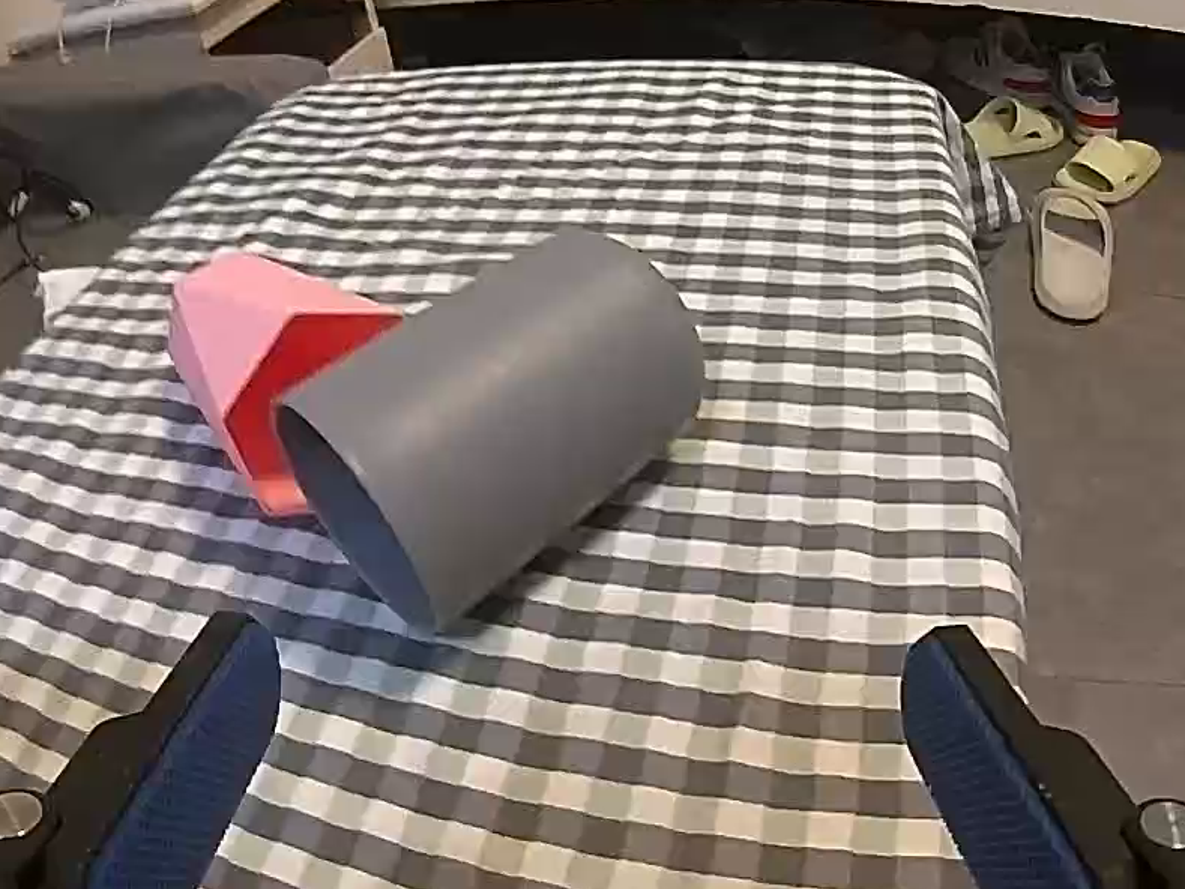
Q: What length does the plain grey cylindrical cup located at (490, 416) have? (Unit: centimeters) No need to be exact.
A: 12
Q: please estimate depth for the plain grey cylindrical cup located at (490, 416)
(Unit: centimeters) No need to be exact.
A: 21
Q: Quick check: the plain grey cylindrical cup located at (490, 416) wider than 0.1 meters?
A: no
